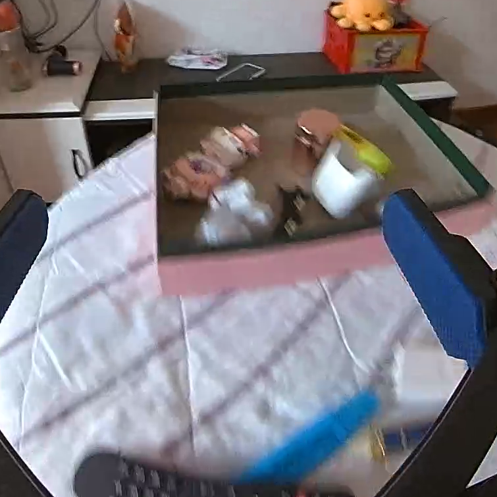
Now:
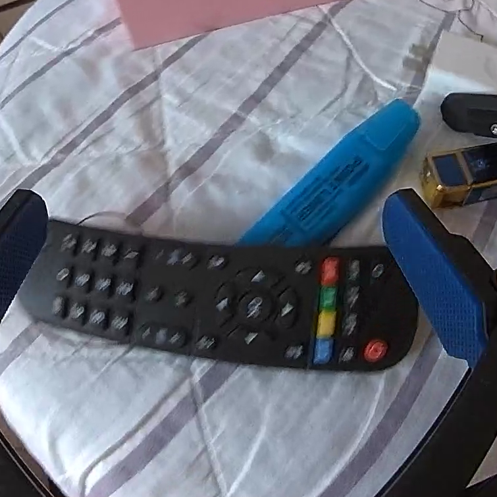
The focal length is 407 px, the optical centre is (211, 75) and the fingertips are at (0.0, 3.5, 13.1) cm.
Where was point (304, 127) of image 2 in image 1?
[296, 398]
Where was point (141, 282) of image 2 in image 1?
out of view
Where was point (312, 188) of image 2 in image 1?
[296, 448]
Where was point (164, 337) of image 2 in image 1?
out of view
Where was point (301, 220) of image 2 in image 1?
[285, 469]
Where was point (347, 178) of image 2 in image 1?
[322, 444]
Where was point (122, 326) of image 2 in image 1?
out of view
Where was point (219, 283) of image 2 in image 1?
out of view
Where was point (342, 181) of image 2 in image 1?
[318, 446]
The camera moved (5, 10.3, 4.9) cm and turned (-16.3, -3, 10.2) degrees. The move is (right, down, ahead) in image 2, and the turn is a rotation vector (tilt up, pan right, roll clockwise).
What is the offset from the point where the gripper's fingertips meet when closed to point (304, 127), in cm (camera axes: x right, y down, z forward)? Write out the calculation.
In image 1: (296, 398)
Lens distortion: too large to triangulate
Depth ≈ 18.3 cm
Right of the camera = (x - centre x) · depth / focal length = (304 - 211) · 18.3 / 407 = 4.2 cm
Down from the camera = (y - centre y) · depth / focal length = (127 - 75) · 18.3 / 407 = 2.3 cm
From the fingertips = (right, down, depth) - fingertips = (4.2, 2.3, 18.3) - (0.0, 3.5, 13.1) = (4.2, -1.2, 5.2) cm
Between the fingers? no
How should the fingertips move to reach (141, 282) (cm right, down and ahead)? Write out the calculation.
In image 1: out of view, so can't triangulate
Depth ≈ 12.6 cm
Right of the camera ≈ -2.4 cm
Down from the camera ≈ 7.1 cm
From the fingertips = (right, down, depth) - fingertips = (-2.4, 7.1, 12.6) - (0.0, 3.5, 13.1) = (-2.4, 3.6, -0.5) cm
Between the fingers? no
